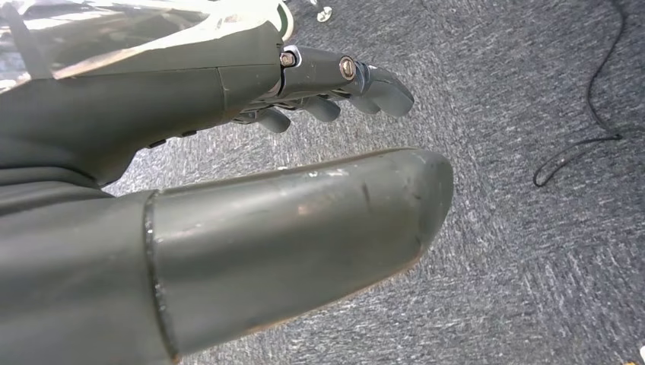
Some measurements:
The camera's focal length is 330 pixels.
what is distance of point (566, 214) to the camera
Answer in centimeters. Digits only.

50.6

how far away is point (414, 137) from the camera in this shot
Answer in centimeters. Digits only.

66.9

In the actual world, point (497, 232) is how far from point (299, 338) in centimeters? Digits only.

42.7

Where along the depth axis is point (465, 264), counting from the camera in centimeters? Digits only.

55.4

